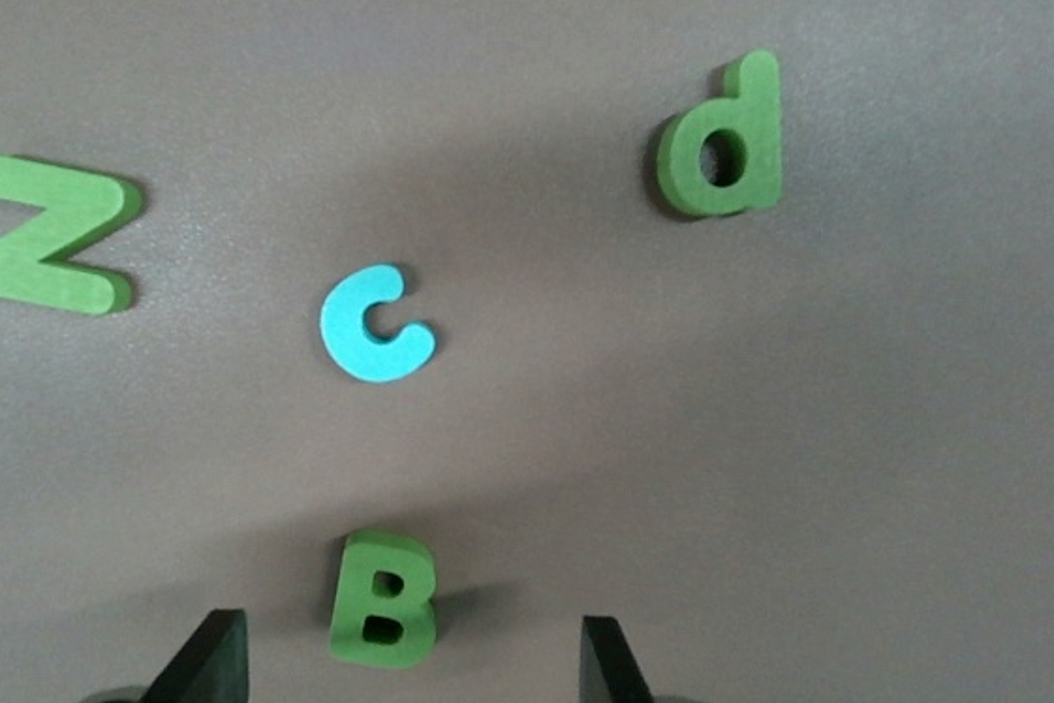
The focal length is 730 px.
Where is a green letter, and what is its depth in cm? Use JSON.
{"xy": [384, 619], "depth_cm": 18.0}
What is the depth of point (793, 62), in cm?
15.7
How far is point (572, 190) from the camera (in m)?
0.161
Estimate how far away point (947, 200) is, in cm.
16.5
